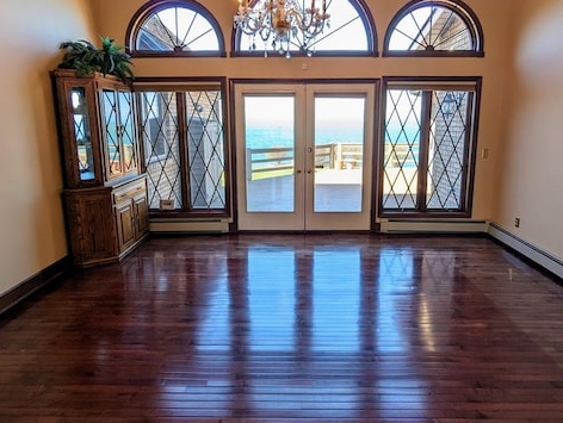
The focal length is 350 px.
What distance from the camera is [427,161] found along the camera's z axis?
15.3 ft

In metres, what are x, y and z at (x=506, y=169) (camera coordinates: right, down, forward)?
(2.87, -0.54, 4.31)

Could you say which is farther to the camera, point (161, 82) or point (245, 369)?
point (161, 82)

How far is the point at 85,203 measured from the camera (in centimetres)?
370

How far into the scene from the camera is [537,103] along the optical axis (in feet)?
12.0

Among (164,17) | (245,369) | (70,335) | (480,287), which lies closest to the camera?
(245,369)

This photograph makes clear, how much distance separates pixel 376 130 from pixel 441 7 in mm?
1761

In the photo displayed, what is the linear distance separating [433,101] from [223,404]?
420 cm

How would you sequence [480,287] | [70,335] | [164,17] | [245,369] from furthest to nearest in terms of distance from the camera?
1. [164,17]
2. [480,287]
3. [70,335]
4. [245,369]

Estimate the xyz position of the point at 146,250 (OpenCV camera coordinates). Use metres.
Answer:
(-1.66, 0.47, 4.41)

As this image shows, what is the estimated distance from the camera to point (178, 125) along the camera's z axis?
4.69 m

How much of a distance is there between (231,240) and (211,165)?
42.3 inches

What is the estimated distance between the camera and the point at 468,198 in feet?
15.4

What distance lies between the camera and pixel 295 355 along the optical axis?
7.91ft

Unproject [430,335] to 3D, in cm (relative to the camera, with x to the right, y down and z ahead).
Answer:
(109, 90, 260)

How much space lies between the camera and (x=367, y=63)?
4328mm

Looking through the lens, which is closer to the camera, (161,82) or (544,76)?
(544,76)

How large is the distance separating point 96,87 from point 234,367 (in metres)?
2.99

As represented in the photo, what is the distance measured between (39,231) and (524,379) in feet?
13.3

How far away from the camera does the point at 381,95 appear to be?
441 centimetres

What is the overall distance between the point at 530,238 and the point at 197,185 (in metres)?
4.19

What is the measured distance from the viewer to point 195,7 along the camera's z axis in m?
4.27

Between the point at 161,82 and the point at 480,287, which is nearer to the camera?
the point at 480,287
